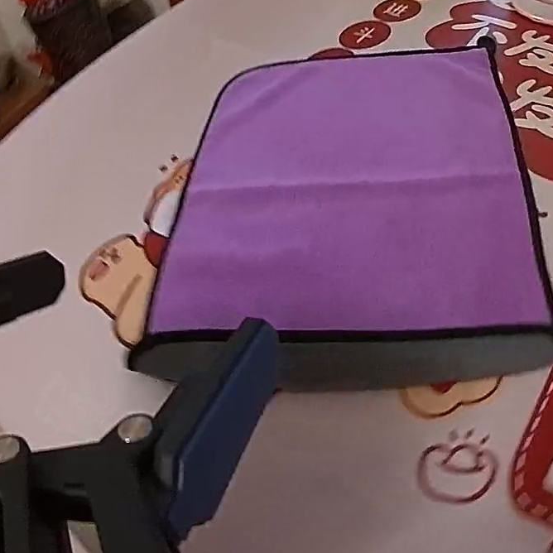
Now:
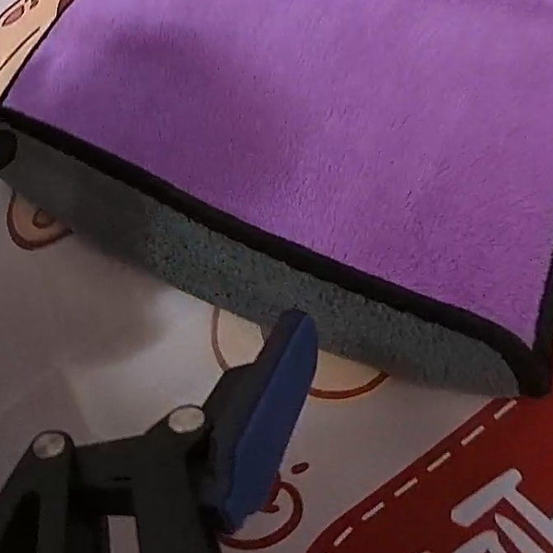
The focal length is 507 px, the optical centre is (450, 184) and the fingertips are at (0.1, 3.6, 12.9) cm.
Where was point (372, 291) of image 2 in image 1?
[477, 333]
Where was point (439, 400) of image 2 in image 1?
[529, 377]
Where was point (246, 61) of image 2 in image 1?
[342, 260]
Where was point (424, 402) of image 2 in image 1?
[523, 381]
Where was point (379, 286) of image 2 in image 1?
[479, 330]
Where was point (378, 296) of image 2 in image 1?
[480, 334]
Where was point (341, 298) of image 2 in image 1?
[463, 345]
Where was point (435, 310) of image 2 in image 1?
[516, 328]
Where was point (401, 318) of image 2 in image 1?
[495, 339]
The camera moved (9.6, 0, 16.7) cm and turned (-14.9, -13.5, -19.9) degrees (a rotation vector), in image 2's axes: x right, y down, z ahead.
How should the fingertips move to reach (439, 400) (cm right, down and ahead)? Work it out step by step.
Same point in image 1: (529, 377)
Lens distortion: significant, but it mostly cancels in the depth
Without the rotation = (529, 377) rotated by (14.9, 13.5, 19.9) degrees = (598, 280)
Parallax in x = 598 - 439 = 159 px
Pixels from centre = 598 - 450 = 148 px
Depth = (focal length · move right - pixels from centre · move ahead) / parallax = (507 · 9.6 - 148 · 16.7) / 159 = (4867.2 - 2471.6) / 159 = 2395.6 / 159 = 15.1 cm
Right of the camera ≈ -0.3 cm
Down from the camera ≈ 6.8 cm
Offset = (right, down, depth) - fingertips = (-0.3, 6.8, 15.1) - (0.1, 3.6, 12.9) = (-0.4, 3.2, 2.2) cm
If I closed now, would that point be between the fingertips? no
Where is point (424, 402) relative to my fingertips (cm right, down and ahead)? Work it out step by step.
Same point in image 1: (523, 381)
Lens distortion: significant, but it mostly cancels in the depth
Without the rotation = (523, 381) rotated by (14.9, 13.5, 19.9) degrees = (590, 281)
Parallax in x = 590 - 424 = 166 px
Pixels from centre = 590 - 450 = 140 px
Depth = (focal length · move right - pixels from centre · move ahead) / parallax = (507 · 9.6 - 140 · 16.7) / 166 = (4867.2 - 2338) / 166 = 2529.2 / 166 = 15.2 cm
Right of the camera ≈ -0.9 cm
Down from the camera ≈ 7.0 cm
Offset = (right, down, depth) - fingertips = (-0.9, 7.0, 15.2) - (0.1, 3.6, 12.9) = (-1.0, 3.4, 2.3) cm
If I closed now, would that point be between the fingertips? no
